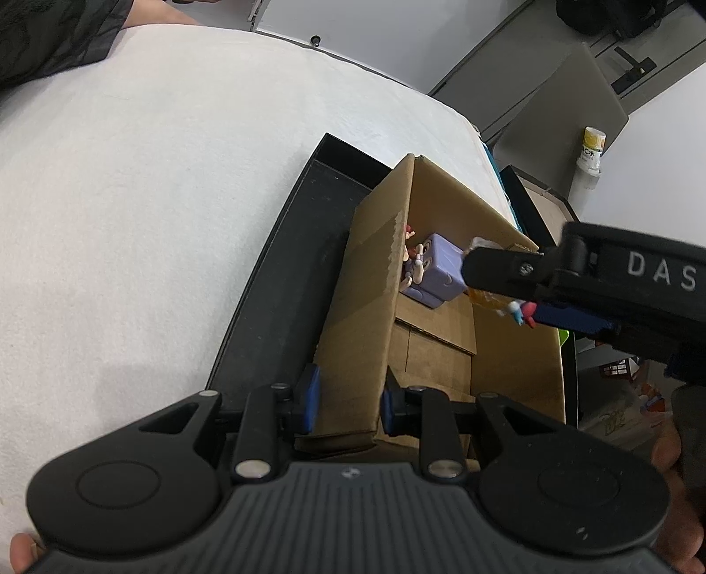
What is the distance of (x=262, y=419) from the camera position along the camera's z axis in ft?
0.263

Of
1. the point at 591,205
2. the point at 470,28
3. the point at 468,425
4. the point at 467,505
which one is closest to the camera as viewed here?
the point at 467,505

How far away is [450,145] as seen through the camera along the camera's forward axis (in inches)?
18.15

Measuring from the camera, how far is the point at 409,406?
3.96 inches

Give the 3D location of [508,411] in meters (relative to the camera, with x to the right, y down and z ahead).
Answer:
(0.045, 0.033, 0.081)

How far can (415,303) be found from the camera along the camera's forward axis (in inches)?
10.80

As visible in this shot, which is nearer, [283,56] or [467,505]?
[467,505]

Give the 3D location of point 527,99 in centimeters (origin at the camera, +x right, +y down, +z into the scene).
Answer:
(39.8, -43.9, 56.1)

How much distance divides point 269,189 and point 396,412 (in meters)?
0.223

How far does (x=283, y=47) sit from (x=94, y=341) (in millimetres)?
439

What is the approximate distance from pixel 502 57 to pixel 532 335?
139.8 cm

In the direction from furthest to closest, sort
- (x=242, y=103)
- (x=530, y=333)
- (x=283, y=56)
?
1. (x=283, y=56)
2. (x=242, y=103)
3. (x=530, y=333)

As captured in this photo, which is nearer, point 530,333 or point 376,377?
point 376,377

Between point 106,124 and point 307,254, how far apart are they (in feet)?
0.738

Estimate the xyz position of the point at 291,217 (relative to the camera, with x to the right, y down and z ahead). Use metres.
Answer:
(-0.048, -0.064, 0.264)

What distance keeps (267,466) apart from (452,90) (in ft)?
5.469

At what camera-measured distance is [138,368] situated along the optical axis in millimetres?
164

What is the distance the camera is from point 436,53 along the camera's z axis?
118.3 centimetres

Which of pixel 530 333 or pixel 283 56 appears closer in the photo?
pixel 530 333

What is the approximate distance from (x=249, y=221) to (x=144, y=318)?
10.9 centimetres

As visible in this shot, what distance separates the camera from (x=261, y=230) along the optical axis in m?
0.244

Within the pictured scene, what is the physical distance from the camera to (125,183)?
0.198m

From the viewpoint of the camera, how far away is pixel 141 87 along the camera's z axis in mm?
233
